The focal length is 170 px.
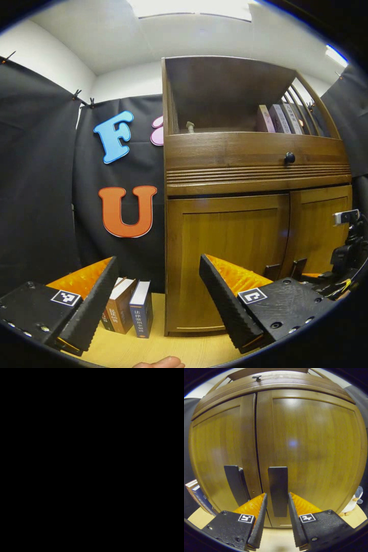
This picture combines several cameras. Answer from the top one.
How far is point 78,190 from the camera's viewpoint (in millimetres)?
691

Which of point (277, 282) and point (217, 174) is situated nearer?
point (277, 282)

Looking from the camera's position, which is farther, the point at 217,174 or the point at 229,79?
the point at 229,79

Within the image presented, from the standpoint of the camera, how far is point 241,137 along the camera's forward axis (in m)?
0.321

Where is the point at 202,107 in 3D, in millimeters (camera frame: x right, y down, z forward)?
(101, -428, 730)

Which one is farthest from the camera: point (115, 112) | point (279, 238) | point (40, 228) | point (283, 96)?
point (115, 112)

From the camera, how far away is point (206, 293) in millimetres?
285

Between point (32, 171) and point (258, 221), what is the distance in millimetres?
808

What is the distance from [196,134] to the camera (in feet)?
1.072

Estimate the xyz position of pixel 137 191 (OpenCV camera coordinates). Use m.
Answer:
(-0.221, 0.041, 0.761)

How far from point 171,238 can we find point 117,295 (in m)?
0.262

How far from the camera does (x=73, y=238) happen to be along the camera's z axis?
0.623 metres

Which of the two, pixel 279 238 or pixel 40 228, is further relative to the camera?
pixel 40 228

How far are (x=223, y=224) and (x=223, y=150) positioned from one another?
0.537 feet

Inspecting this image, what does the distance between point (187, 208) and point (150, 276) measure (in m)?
0.668

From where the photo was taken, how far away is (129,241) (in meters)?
0.727

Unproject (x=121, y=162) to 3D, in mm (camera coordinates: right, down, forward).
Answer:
(-310, -126, 773)

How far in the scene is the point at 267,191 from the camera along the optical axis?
0.302 metres

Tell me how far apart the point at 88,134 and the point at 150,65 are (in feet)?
4.304

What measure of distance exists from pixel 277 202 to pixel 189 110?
0.646 m

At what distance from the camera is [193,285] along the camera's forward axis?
0.946 ft

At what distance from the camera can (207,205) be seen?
0.991 ft

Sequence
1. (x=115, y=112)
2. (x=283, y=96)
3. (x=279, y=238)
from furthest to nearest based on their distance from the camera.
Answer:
(x=115, y=112) → (x=283, y=96) → (x=279, y=238)
